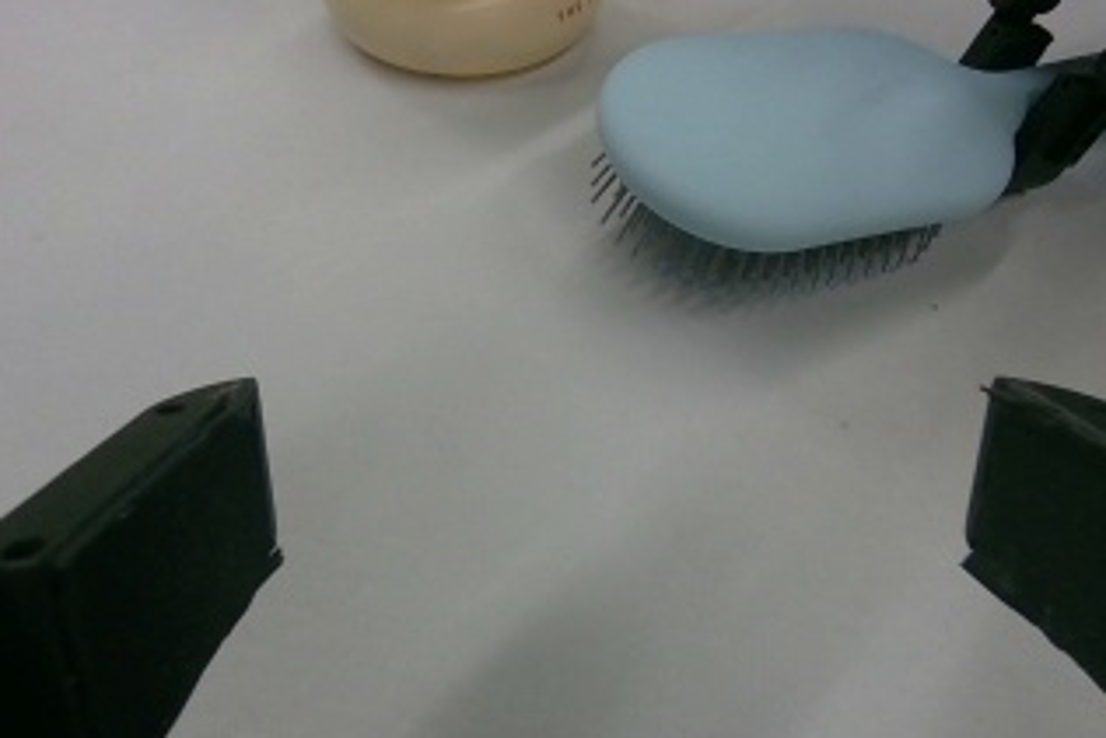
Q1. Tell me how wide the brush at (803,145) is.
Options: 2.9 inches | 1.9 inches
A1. 2.9 inches

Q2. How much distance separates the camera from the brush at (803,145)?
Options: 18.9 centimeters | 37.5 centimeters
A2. 18.9 centimeters

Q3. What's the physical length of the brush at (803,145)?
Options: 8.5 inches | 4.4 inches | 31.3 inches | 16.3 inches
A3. 4.4 inches

